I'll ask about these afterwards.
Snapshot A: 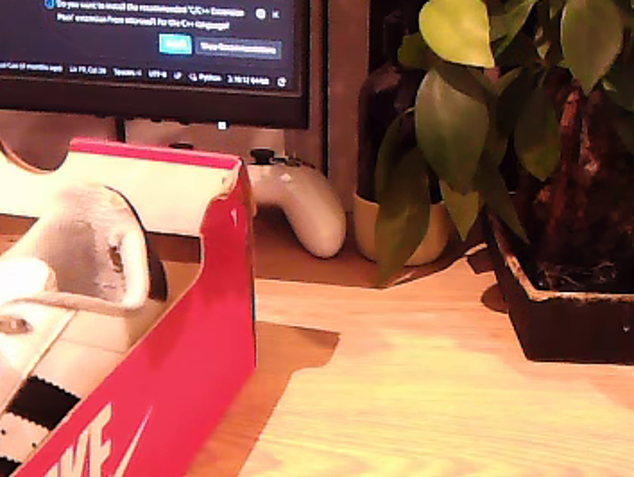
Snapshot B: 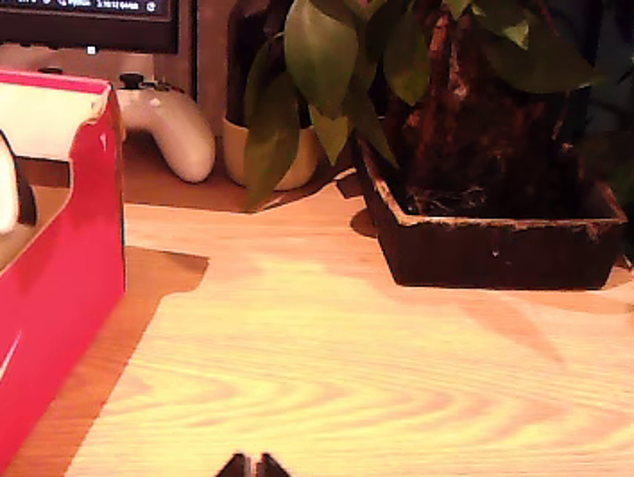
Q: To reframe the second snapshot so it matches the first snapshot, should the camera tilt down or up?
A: up
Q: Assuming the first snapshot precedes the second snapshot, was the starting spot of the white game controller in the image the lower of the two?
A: yes
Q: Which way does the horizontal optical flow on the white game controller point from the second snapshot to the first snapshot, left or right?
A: right
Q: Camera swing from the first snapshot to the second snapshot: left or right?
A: right
